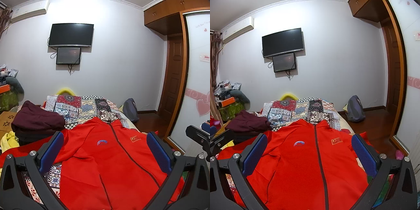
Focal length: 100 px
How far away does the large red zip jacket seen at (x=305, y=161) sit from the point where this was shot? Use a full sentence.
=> From the viewpoint of this photo, the large red zip jacket seen at (x=305, y=161) is 0.38 metres away.
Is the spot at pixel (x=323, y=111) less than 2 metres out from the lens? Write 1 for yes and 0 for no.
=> 1
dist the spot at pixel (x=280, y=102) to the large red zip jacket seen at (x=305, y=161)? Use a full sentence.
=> The distance of the spot at pixel (x=280, y=102) from the large red zip jacket seen at (x=305, y=161) is about 0.80 metres.
